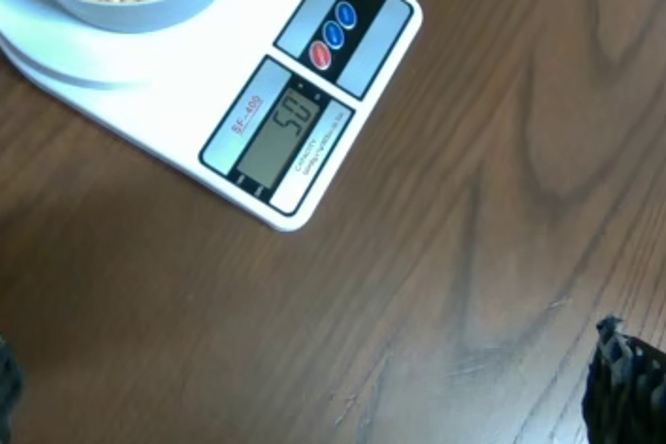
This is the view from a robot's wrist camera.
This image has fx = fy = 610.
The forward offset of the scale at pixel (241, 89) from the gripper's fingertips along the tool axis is 9 inches.
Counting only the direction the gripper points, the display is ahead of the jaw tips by 9 inches.
